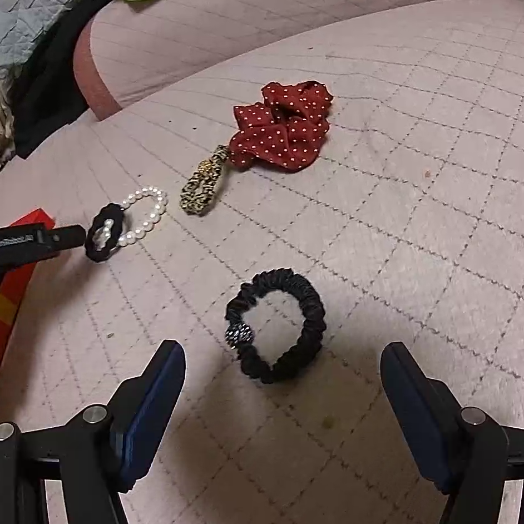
What's the minimum gripper opening that fits around the black scrunchie (centimetres)? Format: JSON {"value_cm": 5.2}
depth of the black scrunchie
I need it in centimetres. Format: JSON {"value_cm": 16.3}
